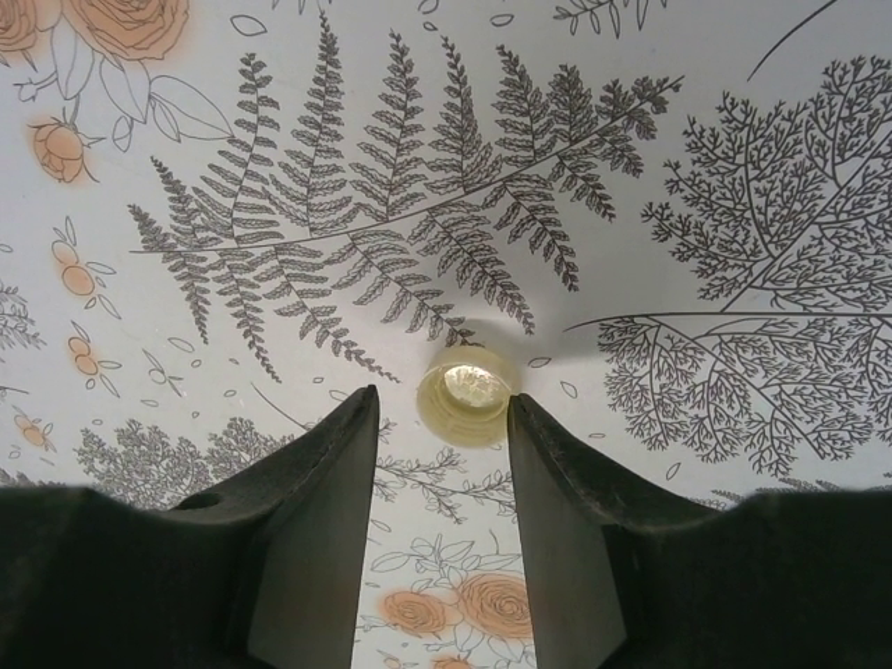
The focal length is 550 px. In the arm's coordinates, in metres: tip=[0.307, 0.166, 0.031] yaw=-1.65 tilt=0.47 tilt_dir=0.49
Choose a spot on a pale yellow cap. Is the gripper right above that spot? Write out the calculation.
Pale yellow cap: pixel (471, 395)
Where the gripper would land: (457, 373)
Offset right in the picture ≈ 0.005 m
Offset up in the picture ≈ -0.007 m
Picture right, in the arm's axes = (cos(yaw), sin(yaw)) = (cos(-1.65), sin(-1.65)) = (-0.079, -0.997)
Picture up, in the arm's axes = (-sin(yaw), cos(yaw)) = (0.997, -0.079)
Move = offset right · picture right + offset up · picture up = 0.005 · (-0.079, -0.997) + (-0.007) · (0.997, -0.079) = (-0.007, -0.004) m
Goal = tip + move = (0.307, 0.166) + (-0.007, -0.004) = (0.300, 0.162) m
Length of the move = √((-0.007)² + (-0.004)²) = 0.008 m
Lined up (within 0.02 m)? 0.008 < 0.02, so yes
